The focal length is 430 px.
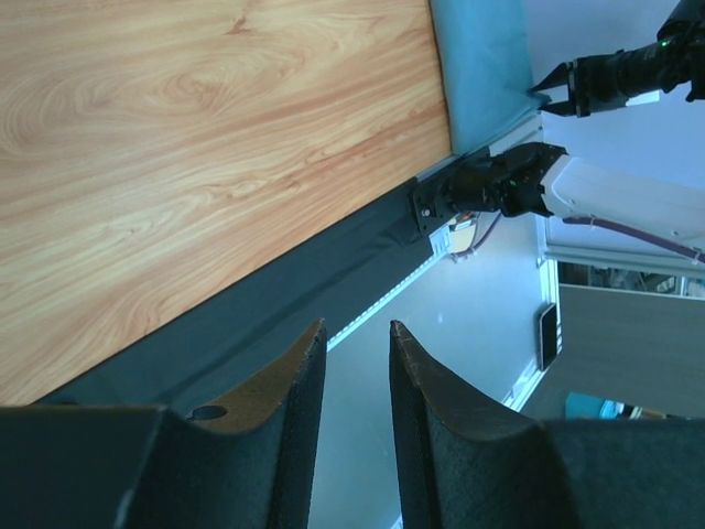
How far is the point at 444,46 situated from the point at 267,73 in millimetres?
271

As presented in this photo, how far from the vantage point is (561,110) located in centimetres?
62.4

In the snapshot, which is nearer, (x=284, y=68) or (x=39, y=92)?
(x=39, y=92)

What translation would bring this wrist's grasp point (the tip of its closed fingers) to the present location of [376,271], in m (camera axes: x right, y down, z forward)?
(0.021, -0.016, 0.382)

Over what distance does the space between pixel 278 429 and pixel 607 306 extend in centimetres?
243.3

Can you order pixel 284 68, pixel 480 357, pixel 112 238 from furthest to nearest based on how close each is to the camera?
pixel 480 357 → pixel 284 68 → pixel 112 238

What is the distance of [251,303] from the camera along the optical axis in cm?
41.3

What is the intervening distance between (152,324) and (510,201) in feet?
1.395

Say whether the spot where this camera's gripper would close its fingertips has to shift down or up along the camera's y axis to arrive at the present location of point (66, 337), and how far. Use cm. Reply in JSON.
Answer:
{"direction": "down", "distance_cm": 3.0}

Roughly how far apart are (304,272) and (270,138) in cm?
13.9

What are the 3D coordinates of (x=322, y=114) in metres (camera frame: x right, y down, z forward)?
(-0.039, -0.159, 0.443)

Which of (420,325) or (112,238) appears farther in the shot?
(420,325)

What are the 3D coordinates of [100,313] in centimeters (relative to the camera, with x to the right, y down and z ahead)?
(-19.6, 3.5, 32.3)

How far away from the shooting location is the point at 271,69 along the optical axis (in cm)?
39.5

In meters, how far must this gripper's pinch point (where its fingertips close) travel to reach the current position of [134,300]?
0.260

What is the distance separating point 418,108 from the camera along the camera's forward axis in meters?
0.550

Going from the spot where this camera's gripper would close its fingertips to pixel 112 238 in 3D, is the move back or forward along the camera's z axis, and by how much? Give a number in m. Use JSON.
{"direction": "forward", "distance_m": 0.173}

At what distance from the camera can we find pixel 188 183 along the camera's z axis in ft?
1.169

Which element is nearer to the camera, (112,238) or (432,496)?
(432,496)

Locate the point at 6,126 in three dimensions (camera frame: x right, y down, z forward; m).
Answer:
(-0.224, -0.090, 0.269)

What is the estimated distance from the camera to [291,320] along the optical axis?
449 millimetres

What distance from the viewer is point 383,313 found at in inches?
21.83

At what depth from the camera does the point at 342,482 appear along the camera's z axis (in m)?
0.541

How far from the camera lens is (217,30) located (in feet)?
1.162

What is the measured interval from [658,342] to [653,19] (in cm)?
183.7

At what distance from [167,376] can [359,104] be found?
33.9cm

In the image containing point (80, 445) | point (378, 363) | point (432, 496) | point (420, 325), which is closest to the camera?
point (80, 445)
